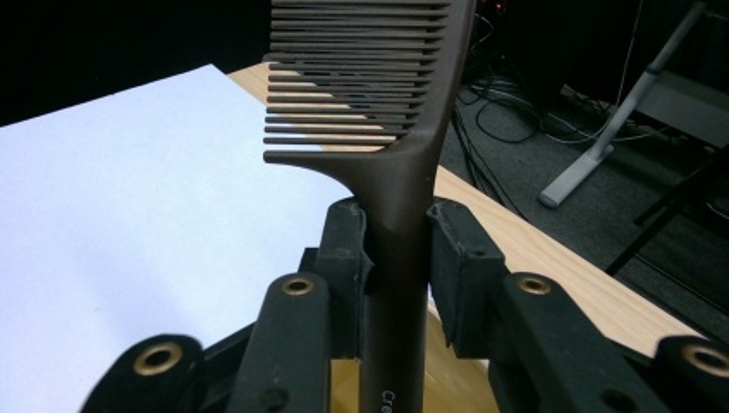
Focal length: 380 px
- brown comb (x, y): <404, 129>
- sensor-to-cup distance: no cup visible
